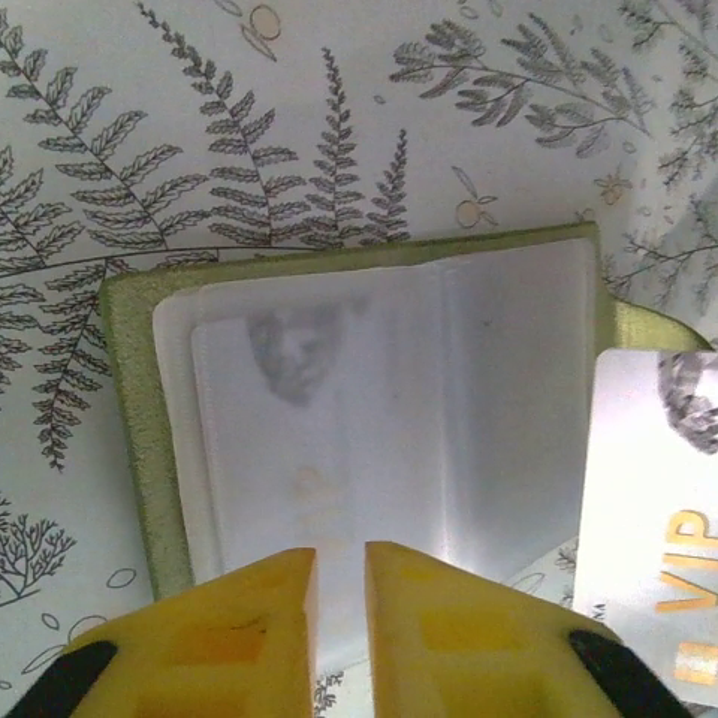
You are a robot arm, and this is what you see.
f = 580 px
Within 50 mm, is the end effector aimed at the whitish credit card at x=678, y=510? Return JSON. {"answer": false}
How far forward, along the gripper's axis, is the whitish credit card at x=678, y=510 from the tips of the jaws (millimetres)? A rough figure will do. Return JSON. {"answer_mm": 28}
